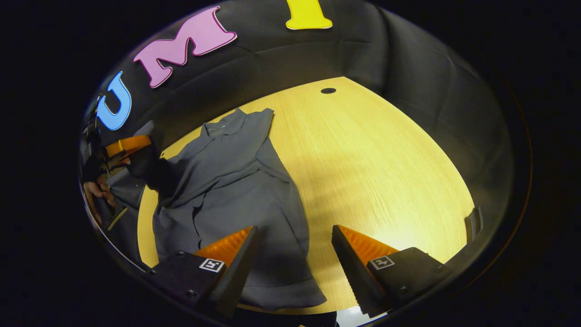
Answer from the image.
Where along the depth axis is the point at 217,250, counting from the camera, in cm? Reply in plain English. The distance from the camera to the point at 217,250 is 8.6 centimetres.
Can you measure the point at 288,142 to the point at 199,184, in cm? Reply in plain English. A straight line from the point at 288,142 to the point at 199,184 would be 25.7 centimetres long.
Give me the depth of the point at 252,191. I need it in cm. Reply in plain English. The depth of the point at 252,191 is 25.5 centimetres.
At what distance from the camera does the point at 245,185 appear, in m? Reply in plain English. The point at 245,185 appears at a camera distance of 0.282 metres.
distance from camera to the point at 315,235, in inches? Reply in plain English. The point at 315,235 is at a depth of 7.8 inches.
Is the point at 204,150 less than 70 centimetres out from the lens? Yes.
